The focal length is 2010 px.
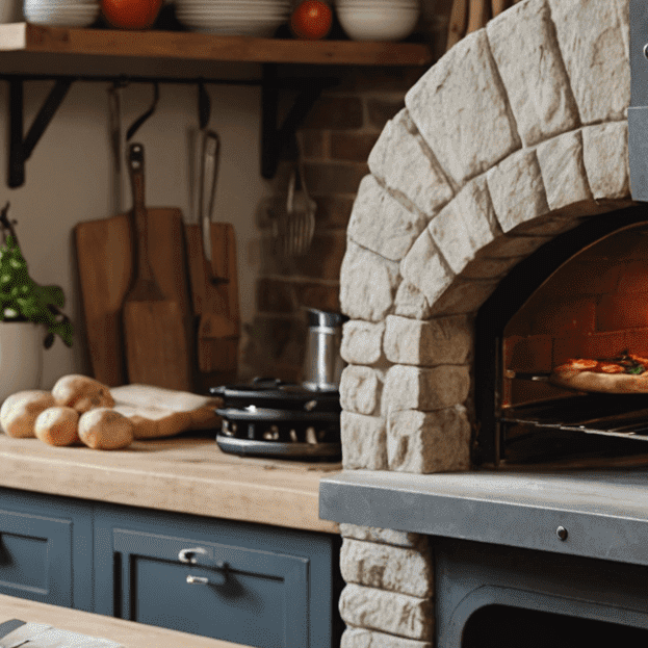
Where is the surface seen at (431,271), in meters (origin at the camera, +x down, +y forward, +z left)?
(-0.09, 3.29, -0.18)

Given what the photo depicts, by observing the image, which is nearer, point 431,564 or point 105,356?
point 431,564

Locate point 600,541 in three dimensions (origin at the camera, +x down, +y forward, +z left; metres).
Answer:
(0.31, 2.90, -0.40)

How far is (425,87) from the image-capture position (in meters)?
3.28

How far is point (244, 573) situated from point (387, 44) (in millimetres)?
1624

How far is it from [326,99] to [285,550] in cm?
191

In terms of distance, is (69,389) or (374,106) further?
(374,106)

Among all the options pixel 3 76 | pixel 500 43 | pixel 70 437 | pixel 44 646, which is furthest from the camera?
pixel 3 76

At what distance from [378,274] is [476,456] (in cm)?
35

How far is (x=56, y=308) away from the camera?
14.7 ft

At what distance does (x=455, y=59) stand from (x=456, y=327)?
0.45 m

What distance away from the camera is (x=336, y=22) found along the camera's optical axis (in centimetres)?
483

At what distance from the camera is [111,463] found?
375 cm

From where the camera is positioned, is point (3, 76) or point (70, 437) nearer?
point (70, 437)

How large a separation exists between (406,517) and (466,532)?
12cm

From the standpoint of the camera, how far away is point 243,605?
11.8 feet

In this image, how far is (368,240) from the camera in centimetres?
340

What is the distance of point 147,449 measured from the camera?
12.8 ft

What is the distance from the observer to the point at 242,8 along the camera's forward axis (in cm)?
468

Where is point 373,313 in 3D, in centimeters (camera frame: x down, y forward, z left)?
(-2, 340, -8)

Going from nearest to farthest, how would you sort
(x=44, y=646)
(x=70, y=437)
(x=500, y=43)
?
1. (x=44, y=646)
2. (x=500, y=43)
3. (x=70, y=437)

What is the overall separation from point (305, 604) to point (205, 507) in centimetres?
25

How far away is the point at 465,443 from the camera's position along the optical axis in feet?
11.1
